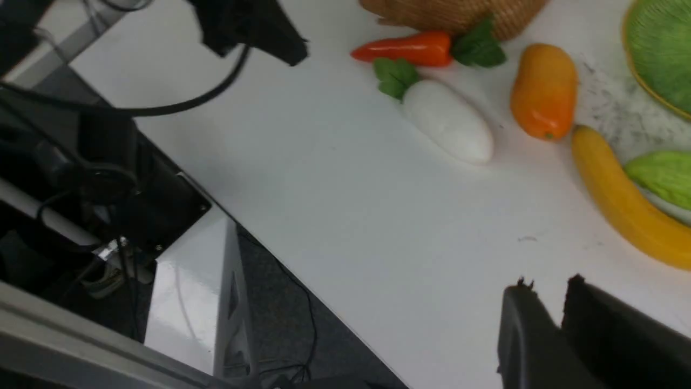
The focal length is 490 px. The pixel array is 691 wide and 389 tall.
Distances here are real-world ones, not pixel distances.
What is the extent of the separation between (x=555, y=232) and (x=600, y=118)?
145mm

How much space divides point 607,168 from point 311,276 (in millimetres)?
311

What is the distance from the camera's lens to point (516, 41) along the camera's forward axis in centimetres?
61.1

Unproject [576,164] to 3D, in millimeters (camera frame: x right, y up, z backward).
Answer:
(220, 39, -490)

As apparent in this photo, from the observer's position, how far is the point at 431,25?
0.62m

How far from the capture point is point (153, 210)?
1.865 ft

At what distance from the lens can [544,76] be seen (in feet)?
1.64

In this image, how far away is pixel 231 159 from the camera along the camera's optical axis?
0.65 meters

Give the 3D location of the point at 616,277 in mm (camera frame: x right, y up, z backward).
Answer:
(235, -67, -443)

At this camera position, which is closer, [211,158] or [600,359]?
[600,359]

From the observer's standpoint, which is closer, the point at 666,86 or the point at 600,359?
the point at 600,359

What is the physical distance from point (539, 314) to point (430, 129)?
478 mm

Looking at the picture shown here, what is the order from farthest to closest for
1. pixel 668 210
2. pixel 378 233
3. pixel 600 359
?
pixel 378 233 > pixel 668 210 > pixel 600 359

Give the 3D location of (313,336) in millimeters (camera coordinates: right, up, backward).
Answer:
(-119, -378, -1388)

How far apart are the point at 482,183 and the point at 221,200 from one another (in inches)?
12.65

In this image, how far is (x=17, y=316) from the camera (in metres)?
0.24

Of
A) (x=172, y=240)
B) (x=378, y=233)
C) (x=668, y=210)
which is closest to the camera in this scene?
(x=668, y=210)

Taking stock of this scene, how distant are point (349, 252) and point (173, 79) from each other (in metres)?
0.44

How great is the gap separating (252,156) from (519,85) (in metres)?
0.34

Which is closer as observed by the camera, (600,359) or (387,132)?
(600,359)

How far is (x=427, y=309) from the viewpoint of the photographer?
1.562 feet

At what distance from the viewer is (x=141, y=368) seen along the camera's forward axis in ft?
1.02

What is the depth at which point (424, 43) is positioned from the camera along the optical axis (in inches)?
23.18
